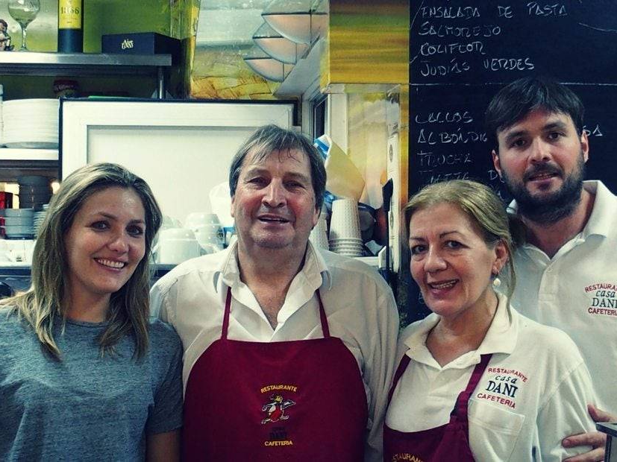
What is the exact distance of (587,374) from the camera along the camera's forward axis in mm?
1982

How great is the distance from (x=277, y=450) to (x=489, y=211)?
0.76 m

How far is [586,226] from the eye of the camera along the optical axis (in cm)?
215

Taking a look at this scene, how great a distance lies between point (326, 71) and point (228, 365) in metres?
0.81

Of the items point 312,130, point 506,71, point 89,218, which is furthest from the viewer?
point 312,130

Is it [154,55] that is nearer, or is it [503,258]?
[503,258]

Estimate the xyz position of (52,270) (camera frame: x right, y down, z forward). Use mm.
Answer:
(-566, 87, 1949)

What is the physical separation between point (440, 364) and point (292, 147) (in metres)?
0.65

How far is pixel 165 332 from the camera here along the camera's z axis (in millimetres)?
2106

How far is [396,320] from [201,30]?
4.07 ft

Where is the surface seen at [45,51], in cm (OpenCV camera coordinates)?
(-131, -89, 437)

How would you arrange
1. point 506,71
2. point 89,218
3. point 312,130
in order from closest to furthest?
point 89,218, point 506,71, point 312,130

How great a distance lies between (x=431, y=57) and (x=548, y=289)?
2.24 ft

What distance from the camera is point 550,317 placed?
2.14 meters

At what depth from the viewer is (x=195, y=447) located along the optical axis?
2140 mm

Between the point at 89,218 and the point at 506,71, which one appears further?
the point at 506,71

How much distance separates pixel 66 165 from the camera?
12.5ft

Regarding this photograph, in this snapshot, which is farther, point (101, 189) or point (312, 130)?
point (312, 130)

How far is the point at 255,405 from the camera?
6.96 ft

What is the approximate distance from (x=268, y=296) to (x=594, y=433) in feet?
2.78

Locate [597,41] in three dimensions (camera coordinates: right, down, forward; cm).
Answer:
(76, -50, 231)

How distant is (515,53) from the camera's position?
2.33 meters

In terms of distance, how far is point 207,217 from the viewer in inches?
126
